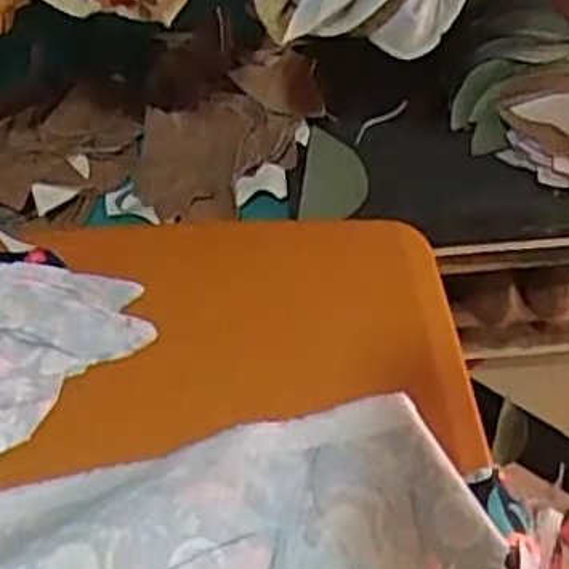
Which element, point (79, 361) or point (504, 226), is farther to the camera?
point (504, 226)

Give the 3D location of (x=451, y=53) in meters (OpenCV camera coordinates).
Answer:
(0.143, -0.198, 0.765)

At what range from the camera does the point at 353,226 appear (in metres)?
0.604

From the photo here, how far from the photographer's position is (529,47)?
2.436 feet

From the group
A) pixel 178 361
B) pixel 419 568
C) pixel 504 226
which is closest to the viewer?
pixel 419 568

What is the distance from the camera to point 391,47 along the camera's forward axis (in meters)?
0.582

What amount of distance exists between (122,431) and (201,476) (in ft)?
0.569

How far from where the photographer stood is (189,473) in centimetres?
49.1

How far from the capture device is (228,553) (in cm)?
47.2

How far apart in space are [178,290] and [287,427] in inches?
5.80

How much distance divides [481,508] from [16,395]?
0.864 ft

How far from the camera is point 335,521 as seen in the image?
1.577 ft

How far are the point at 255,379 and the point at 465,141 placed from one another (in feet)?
0.896

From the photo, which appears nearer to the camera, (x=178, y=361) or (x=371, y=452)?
(x=371, y=452)

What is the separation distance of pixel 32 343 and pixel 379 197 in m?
0.307

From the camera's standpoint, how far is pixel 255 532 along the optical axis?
0.477 m

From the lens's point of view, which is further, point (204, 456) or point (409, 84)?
point (409, 84)

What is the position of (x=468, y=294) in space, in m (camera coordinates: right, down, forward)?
(0.177, 0.009, 0.876)

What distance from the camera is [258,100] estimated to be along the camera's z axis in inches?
29.38

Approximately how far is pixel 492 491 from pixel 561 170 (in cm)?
31.1

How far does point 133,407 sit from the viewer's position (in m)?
0.646

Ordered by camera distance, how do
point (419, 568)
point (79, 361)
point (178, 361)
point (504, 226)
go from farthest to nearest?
point (504, 226) > point (178, 361) > point (79, 361) > point (419, 568)

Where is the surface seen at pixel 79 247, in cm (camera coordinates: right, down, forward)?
(-13.2, -2.5, 60.6)
